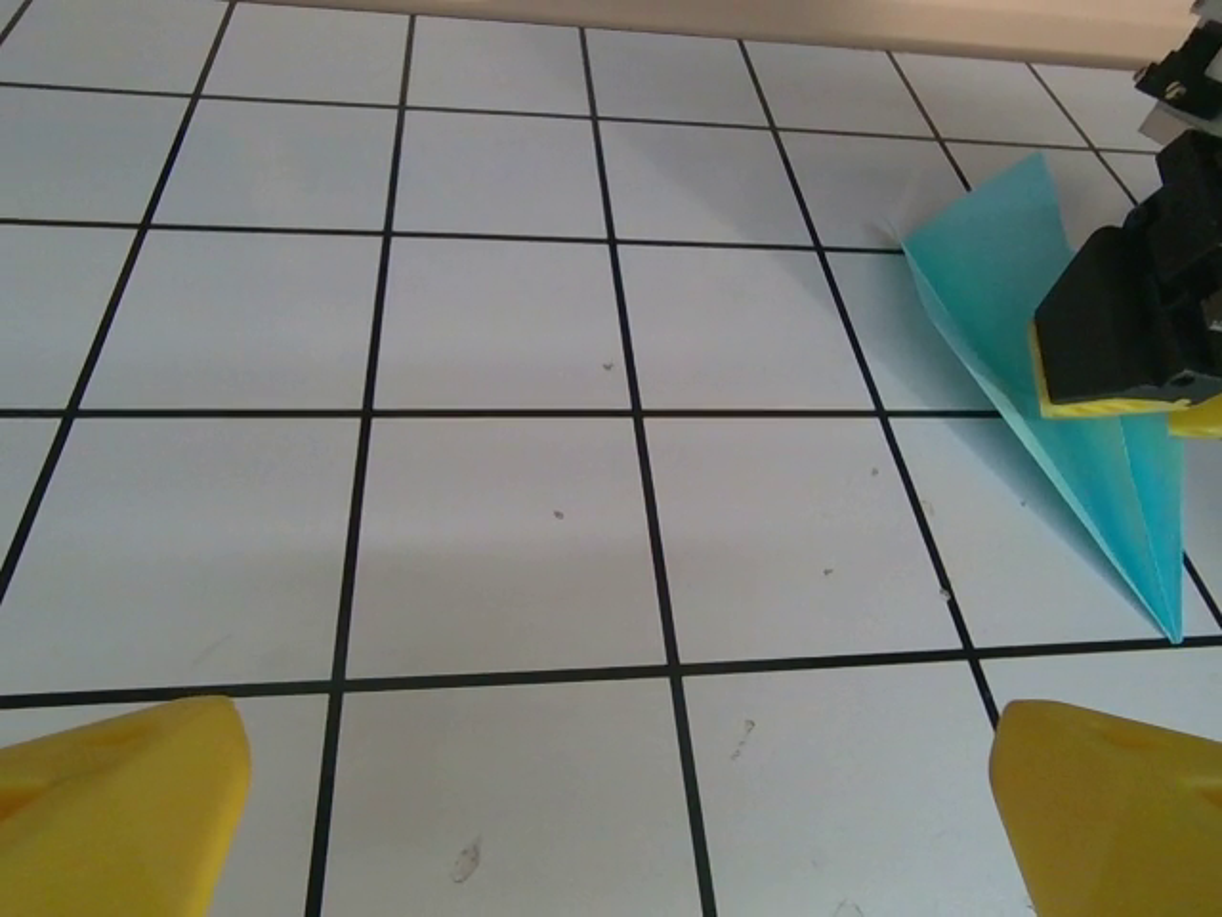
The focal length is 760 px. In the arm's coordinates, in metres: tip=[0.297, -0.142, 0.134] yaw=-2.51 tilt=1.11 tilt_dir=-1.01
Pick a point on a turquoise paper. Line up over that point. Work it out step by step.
Turquoise paper: at (986, 258)
Going straight down, the gripper lands at: (546, 884)
Error right in the picture ≈ 0.187 m
Error up in the picture ≈ 0.252 m
Picture right, in the arm's axes = (cos(yaw), sin(yaw)) = (cos(-2.51), sin(-2.51)) = (-0.807, -0.590)
Picture up, in the arm's axes = (-sin(yaw), cos(yaw)) = (0.590, -0.807)
Move = error right × picture right + error up × picture up = 0.187 × (-0.807, -0.590) + 0.252 × (0.590, -0.807) = (-0.002, -0.314) m
Goal = tip + move = (0.297, -0.142) + (-0.002, -0.314) = (0.295, -0.456) m
Length of the move = √((-0.002)² + (-0.314)²) = 0.314 m
Lined up to begin with (within 0.02 m)? 0.314 ≥ 0.02, so no
